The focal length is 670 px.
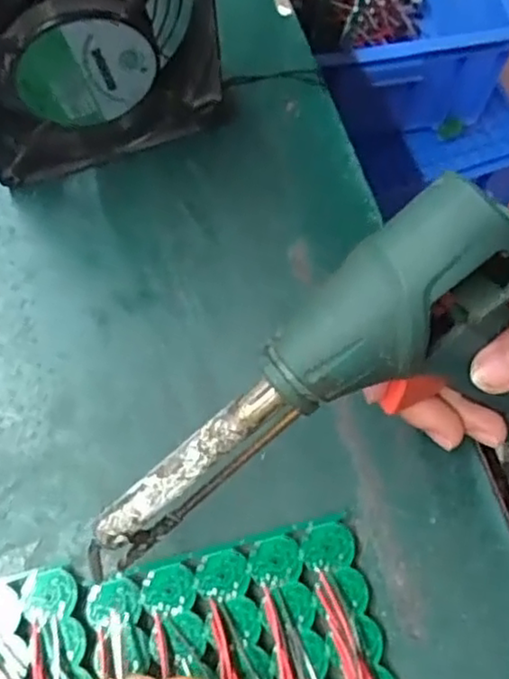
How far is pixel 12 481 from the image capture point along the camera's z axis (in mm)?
288

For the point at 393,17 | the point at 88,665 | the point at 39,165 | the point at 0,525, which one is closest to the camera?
the point at 88,665

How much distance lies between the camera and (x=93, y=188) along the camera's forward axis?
345 mm

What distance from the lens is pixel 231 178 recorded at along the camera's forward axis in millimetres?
345

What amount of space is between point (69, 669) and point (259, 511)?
3.67 inches

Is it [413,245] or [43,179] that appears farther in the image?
[43,179]

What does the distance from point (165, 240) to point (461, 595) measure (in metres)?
0.21

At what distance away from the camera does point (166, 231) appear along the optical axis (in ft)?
1.08

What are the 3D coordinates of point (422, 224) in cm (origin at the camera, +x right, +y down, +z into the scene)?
(4.9, -3.4, 19.3)

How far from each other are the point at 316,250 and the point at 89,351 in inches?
4.68

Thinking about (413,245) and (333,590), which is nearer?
(413,245)

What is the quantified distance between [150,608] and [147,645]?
0.044ft

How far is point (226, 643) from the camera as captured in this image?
0.26 meters

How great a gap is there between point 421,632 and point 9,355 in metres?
0.21

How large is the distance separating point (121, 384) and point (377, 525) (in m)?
0.13

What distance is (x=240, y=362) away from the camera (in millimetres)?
304

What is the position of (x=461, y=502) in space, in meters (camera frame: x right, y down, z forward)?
(0.088, 0.070, 0.282)

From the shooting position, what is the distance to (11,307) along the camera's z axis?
1.047 ft

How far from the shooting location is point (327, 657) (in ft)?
0.83

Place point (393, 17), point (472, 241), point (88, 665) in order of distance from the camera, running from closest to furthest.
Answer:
point (472, 241)
point (88, 665)
point (393, 17)

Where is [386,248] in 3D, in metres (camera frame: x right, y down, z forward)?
(0.039, -0.027, 0.197)

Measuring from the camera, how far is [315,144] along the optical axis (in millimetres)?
353
